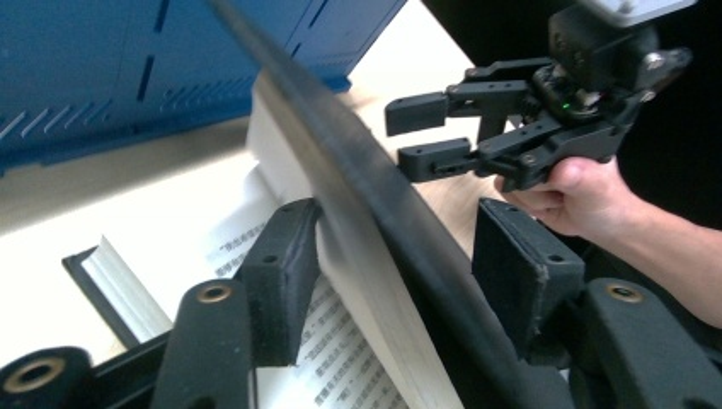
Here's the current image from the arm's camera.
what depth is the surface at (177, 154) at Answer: The surface at (177, 154) sits about 17.6 centimeters away.
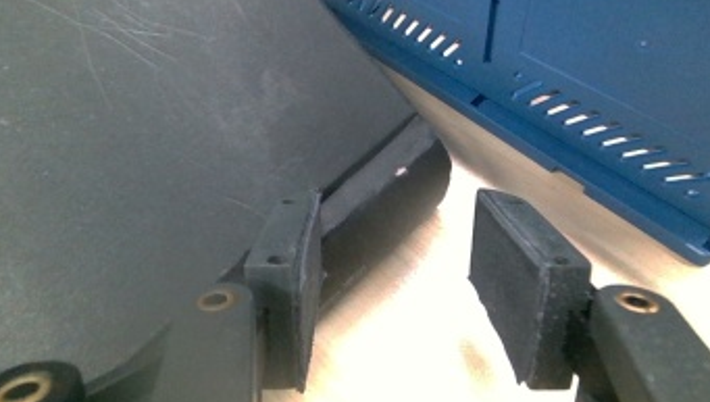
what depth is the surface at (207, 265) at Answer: The surface at (207, 265) sits about 9.9 centimeters away.
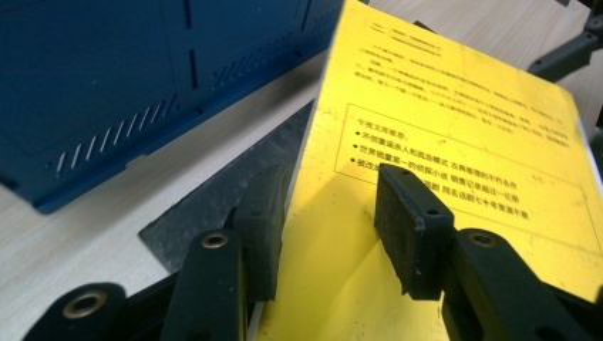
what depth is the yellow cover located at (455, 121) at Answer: The yellow cover located at (455, 121) sits about 13.8 centimeters away.
